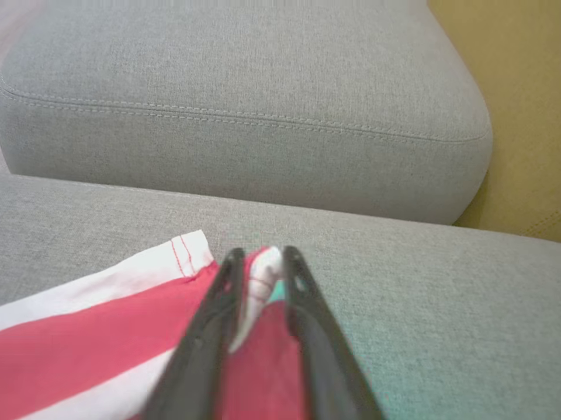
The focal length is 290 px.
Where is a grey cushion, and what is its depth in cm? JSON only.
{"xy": [236, 116], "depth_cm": 27.0}
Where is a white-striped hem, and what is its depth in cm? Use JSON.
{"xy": [191, 253], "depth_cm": 13.7}
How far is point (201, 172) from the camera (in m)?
0.290
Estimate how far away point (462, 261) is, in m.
0.164
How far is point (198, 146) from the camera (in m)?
0.279
